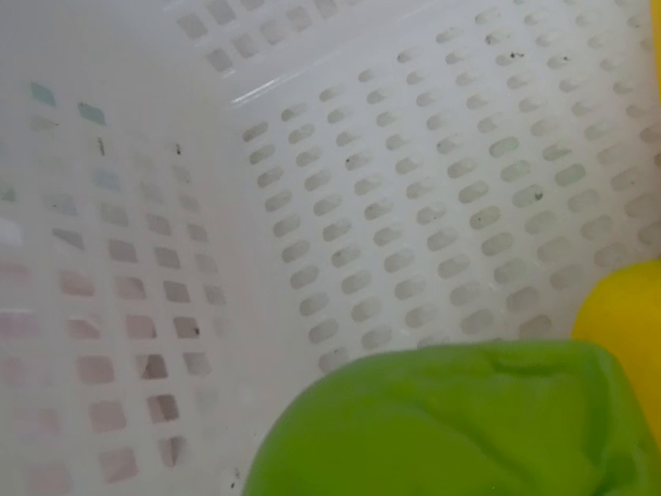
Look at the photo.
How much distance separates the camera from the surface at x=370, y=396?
approximately 8.0 centimeters

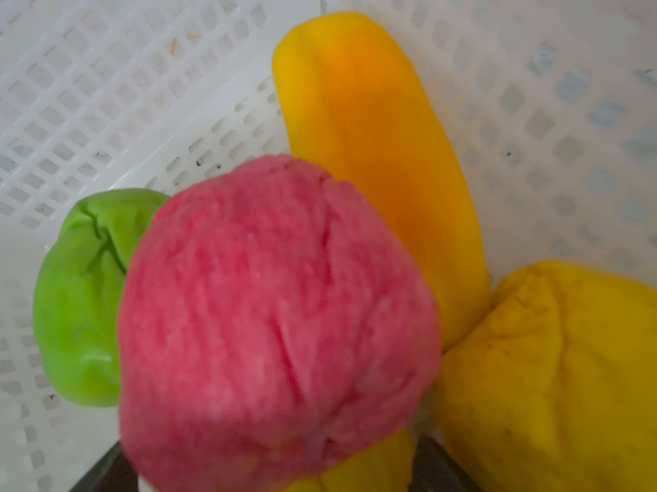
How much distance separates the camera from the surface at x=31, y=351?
approximately 14.9 centimeters

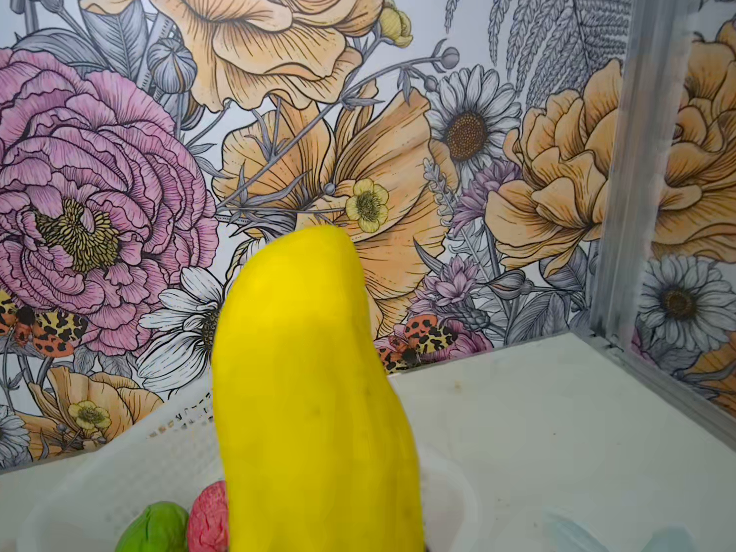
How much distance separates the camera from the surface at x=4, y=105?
approximately 33.6 centimeters

